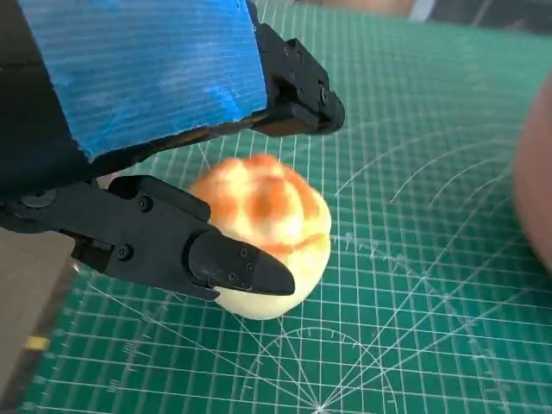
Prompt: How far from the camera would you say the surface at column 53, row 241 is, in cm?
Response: 17.7 centimetres.

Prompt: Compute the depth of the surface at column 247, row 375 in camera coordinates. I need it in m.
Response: 0.152 metres.

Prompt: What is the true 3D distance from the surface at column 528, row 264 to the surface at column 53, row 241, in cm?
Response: 26.9 centimetres.

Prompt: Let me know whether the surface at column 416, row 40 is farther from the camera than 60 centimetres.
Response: Nope.

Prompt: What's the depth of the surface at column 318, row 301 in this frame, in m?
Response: 0.174 metres.

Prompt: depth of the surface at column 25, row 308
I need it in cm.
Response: 15.8 centimetres.

